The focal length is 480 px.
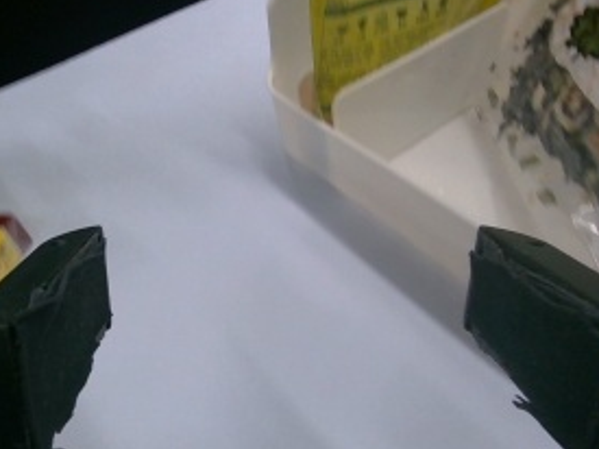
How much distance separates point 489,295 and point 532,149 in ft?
0.556

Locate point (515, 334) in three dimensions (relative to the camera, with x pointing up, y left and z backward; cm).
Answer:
(-1.9, -3.6, -8.4)

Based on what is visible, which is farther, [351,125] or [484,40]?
[484,40]

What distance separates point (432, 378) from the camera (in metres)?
0.197

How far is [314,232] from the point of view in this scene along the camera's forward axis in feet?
0.831

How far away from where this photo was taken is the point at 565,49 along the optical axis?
0.223 meters

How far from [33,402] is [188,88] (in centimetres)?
32.7

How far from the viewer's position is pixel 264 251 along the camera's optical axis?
9.69 inches

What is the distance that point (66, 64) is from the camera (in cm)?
40.0

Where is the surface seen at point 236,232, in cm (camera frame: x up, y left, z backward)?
(-0.4, 3.5, -25.7)

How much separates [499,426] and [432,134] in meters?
0.169

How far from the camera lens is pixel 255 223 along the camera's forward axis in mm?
260

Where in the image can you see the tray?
(395, 171)

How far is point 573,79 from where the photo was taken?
8.48 inches

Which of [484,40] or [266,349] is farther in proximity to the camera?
[484,40]

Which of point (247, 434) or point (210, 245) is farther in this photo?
point (210, 245)

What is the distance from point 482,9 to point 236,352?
22.0 cm

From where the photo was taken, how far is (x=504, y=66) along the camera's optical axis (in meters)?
0.268
